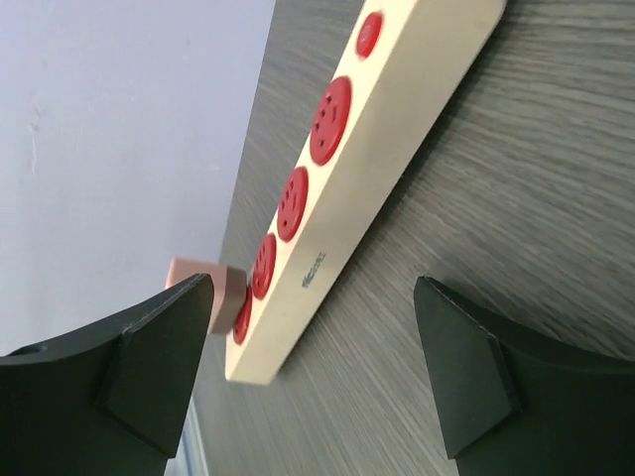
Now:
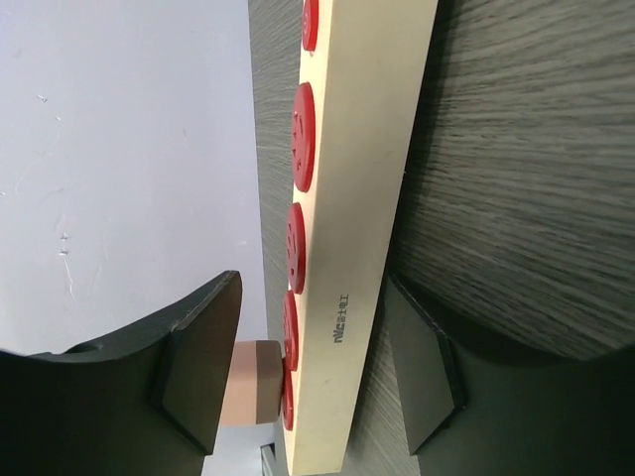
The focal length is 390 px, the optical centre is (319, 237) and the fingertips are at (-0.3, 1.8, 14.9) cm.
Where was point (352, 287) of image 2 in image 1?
[330, 249]
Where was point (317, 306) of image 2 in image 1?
[298, 258]
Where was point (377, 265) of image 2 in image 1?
[357, 238]
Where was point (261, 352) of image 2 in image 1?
[230, 277]
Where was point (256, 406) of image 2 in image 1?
[216, 318]
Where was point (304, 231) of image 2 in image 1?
[306, 195]
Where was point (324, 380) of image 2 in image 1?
[282, 313]
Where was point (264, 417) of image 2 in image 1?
[219, 329]
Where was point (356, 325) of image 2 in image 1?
[323, 278]
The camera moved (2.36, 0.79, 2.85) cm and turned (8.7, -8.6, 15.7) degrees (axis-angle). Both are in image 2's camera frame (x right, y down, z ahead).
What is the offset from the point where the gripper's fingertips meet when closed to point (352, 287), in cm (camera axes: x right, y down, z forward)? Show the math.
Match in image 1: (330, 249)
Lens distortion: small
Corrected for the turn = (330, 249) rotated by (-8.7, 8.6, -15.7) degrees = (401, 297)
Parallax in x = 401 - 352 = 49 px
Pixels from centre = 401 - 319 = 82 px
Depth = (focal length · move right - pixels from centre · move ahead) / parallax = (390 · 2.36 - 82 · 2.85) / 49 = (920.4 - 233.7) / 49 = 686.7 / 49 = 14.0 cm
Right of the camera = (x - centre x) · depth / focal length = (352 - 319) · 14.0 / 390 = 1.2 cm
Down from the camera = (y - centre y) · depth / focal length = (287 - 237) · 14.0 / 390 = 1.8 cm
From the fingertips = (right, down, depth) - fingertips = (1.2, 1.8, 14.0) - (-0.3, 1.8, 14.9) = (1.5, 0.0, -0.9) cm
Between the fingers? yes
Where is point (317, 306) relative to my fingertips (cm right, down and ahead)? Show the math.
Match in image 1: (298, 258)
Lens distortion: small
Corrected for the turn = (298, 258) rotated by (-8.7, 8.6, -15.7) degrees = (371, 315)
Parallax in x = 371 - 317 = 54 px
Pixels from centre = 371 - 319 = 52 px
Depth = (focal length · move right - pixels from centre · move ahead) / parallax = (390 · 2.36 - 52 · 2.85) / 54 = (920.4 - 148.2) / 54 = 772.2 / 54 = 14.3 cm
Right of the camera = (x - centre x) · depth / focal length = (317 - 319) · 14.3 / 390 = -0.1 cm
Down from the camera = (y - centre y) · depth / focal length = (306 - 237) · 14.3 / 390 = 2.5 cm
From the fingertips = (right, down, depth) - fingertips = (-0.1, 2.5, 14.3) - (-0.3, 1.8, 14.9) = (0.2, 0.7, -0.6) cm
Between the fingers? yes
